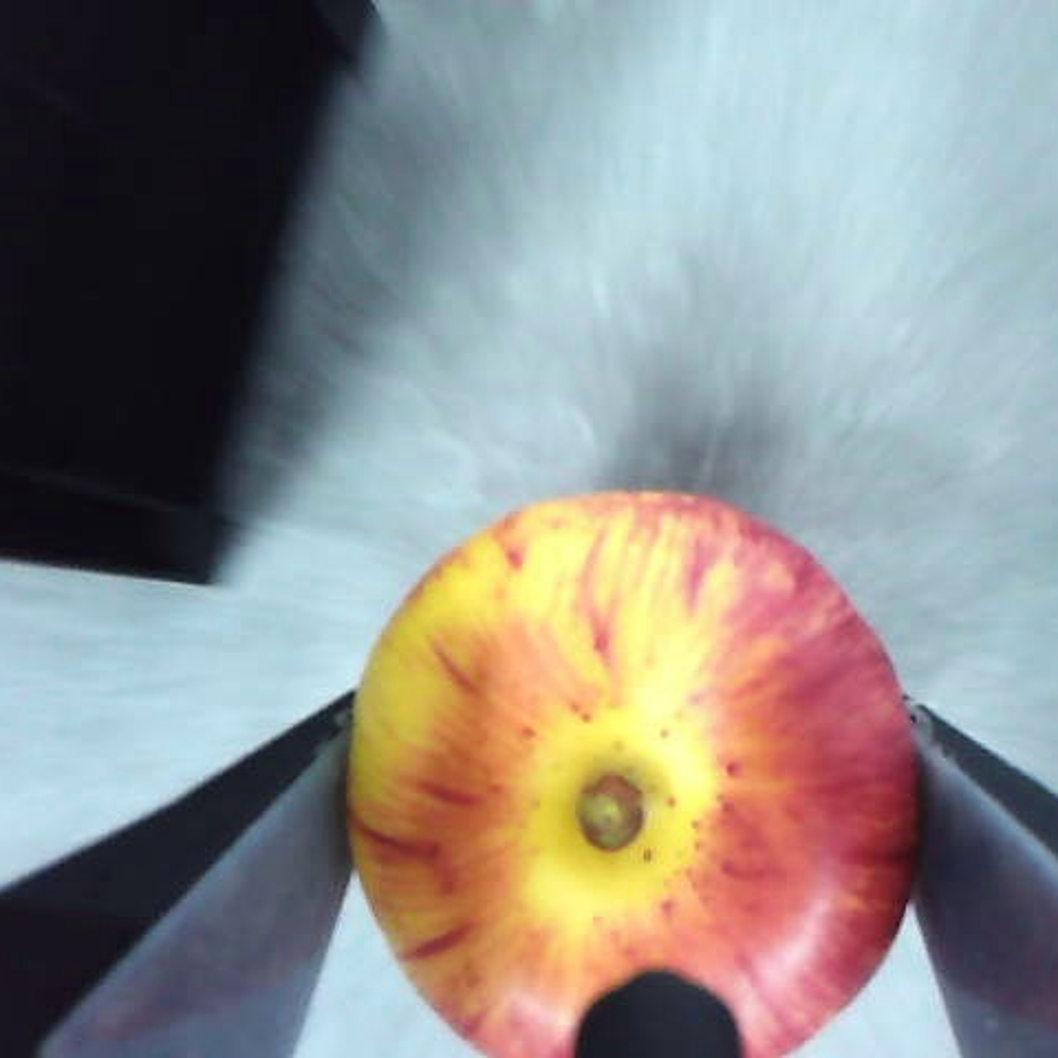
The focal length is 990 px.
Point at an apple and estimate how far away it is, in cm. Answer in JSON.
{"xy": [631, 759], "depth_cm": 10.3}
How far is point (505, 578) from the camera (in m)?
0.107
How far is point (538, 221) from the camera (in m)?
0.200
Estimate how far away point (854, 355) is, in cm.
19.4
